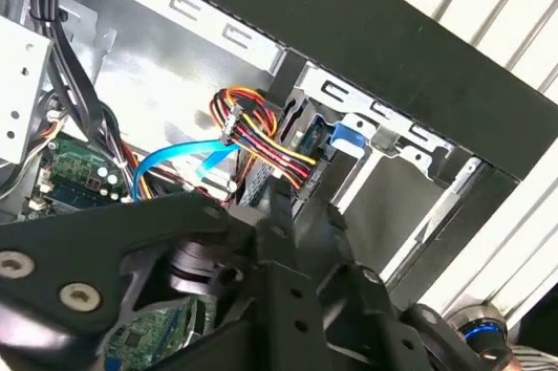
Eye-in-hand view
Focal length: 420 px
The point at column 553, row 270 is 0 mm above the table.
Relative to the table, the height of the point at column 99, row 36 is 60 mm.
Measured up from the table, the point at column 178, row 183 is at 58 mm.
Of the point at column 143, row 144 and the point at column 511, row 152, the point at column 511, row 152 is higher.
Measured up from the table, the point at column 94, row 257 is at 288 mm.
